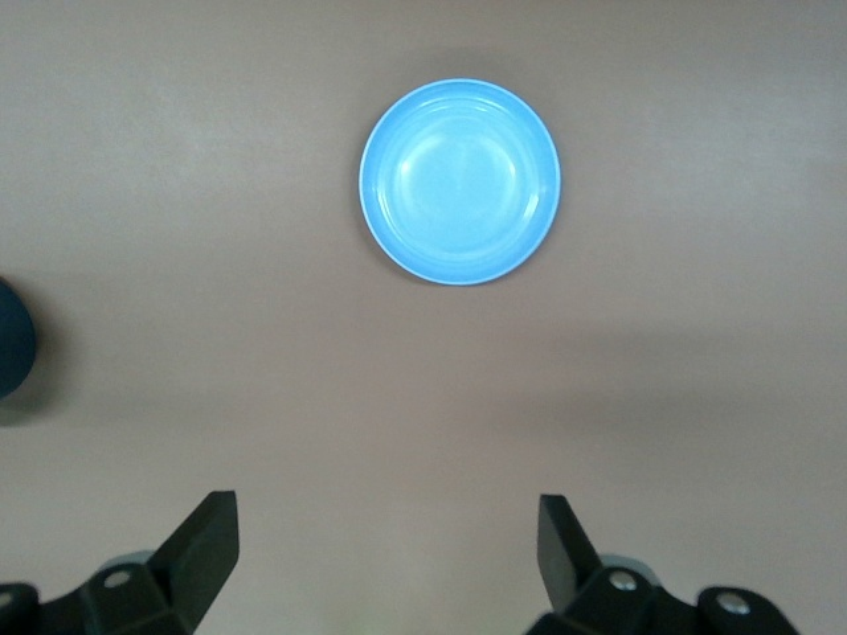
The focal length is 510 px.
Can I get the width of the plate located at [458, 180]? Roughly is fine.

20 cm

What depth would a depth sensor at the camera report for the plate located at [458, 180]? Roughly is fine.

53 cm

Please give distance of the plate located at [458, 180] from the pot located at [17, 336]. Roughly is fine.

49 cm

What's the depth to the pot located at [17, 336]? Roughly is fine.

54 cm

